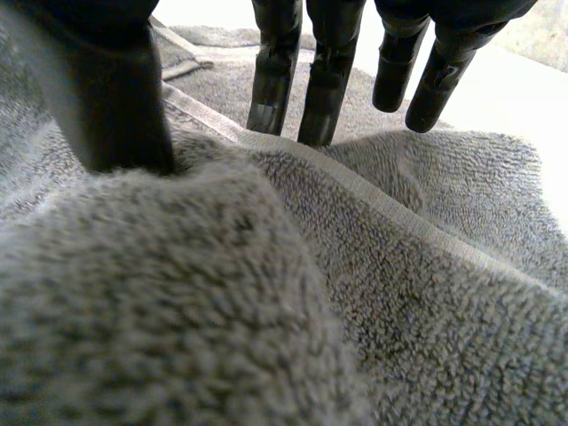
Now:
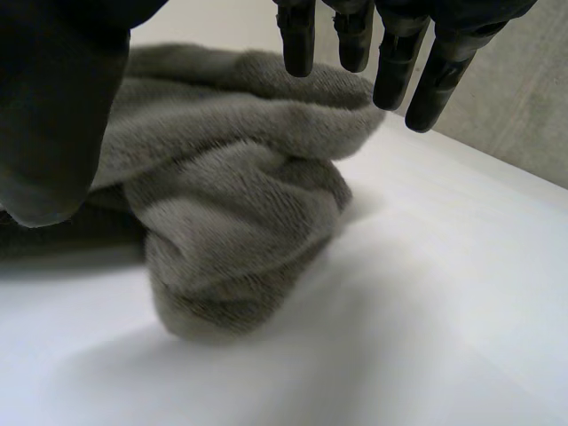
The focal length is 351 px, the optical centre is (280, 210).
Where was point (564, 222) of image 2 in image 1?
out of view
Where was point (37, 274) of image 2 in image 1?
out of view
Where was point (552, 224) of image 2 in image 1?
out of view
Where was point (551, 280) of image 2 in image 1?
out of view
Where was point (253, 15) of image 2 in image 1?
out of view
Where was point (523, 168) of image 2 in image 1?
out of view
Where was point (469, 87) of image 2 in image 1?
out of view
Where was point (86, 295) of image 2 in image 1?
out of view
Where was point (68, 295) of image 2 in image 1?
out of view
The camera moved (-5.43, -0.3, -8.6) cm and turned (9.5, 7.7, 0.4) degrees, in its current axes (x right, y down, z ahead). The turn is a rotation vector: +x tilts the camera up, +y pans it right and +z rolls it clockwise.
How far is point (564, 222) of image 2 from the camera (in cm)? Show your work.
In image 1: out of view, so can't triangulate
Depth by eye ≈ 44.3 cm
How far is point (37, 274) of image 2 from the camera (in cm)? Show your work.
In image 1: out of view, so can't triangulate
Depth by eye ≈ 18.0 cm
